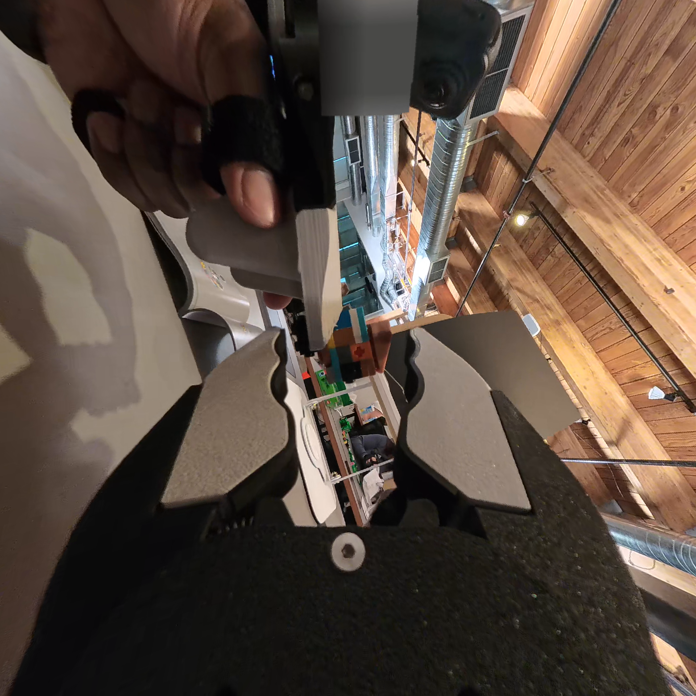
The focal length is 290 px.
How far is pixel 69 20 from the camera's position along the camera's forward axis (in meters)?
0.108

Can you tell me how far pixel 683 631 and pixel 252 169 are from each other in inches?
154.10

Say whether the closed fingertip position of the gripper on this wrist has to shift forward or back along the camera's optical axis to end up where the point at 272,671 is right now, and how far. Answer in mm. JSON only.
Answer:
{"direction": "back", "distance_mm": 106}

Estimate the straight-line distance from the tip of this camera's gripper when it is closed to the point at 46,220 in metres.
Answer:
0.167

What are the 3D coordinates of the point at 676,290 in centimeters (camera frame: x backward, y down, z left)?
(-205.8, -40.5, -231.9)

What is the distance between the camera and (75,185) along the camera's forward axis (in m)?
0.183

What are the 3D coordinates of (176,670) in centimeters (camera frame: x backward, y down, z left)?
(-3.8, 4.2, 2.2)

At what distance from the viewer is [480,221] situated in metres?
3.891

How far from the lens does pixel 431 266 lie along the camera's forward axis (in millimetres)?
4551

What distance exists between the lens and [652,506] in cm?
271.3

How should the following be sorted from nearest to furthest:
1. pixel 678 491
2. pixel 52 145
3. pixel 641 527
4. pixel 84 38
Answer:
pixel 84 38, pixel 52 145, pixel 641 527, pixel 678 491

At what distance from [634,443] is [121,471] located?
407.0 centimetres

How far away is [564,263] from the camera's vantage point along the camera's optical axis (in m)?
3.154

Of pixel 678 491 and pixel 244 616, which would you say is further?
pixel 678 491

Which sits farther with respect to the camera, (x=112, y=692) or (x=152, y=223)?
(x=152, y=223)

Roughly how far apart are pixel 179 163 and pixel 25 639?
175 millimetres

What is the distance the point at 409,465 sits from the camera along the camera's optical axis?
0.234 ft

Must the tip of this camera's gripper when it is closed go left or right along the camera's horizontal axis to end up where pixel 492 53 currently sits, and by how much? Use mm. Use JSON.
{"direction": "right", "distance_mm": 68}

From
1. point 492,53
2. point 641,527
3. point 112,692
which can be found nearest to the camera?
point 112,692

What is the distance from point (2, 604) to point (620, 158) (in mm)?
3478

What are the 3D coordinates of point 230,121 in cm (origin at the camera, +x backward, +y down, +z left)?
(-9.7, -7.5, 3.9)

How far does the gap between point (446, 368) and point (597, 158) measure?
11.406ft

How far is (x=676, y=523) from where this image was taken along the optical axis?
2.608m

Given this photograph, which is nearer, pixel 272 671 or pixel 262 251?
pixel 272 671

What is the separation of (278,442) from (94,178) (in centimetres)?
24.8

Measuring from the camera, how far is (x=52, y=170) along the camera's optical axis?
0.169m

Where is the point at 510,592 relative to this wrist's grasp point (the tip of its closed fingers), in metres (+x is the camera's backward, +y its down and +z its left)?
(0.099, 0.047, -0.026)
